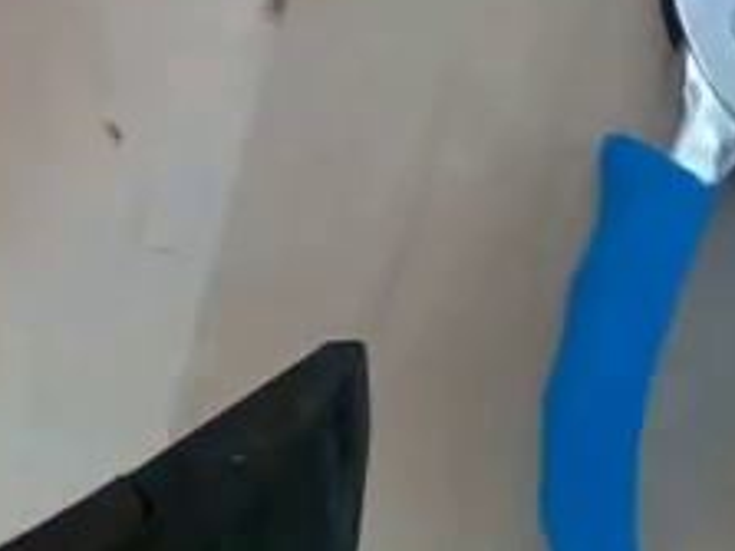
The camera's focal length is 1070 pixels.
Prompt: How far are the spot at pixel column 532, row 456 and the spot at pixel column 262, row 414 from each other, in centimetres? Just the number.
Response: 8.9

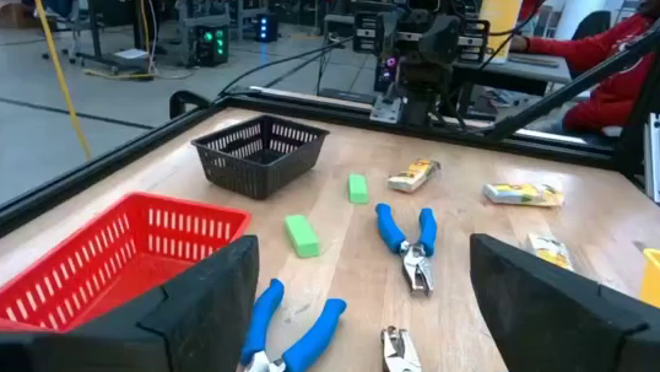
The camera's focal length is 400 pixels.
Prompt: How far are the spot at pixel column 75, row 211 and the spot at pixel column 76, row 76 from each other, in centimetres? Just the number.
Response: 425.3

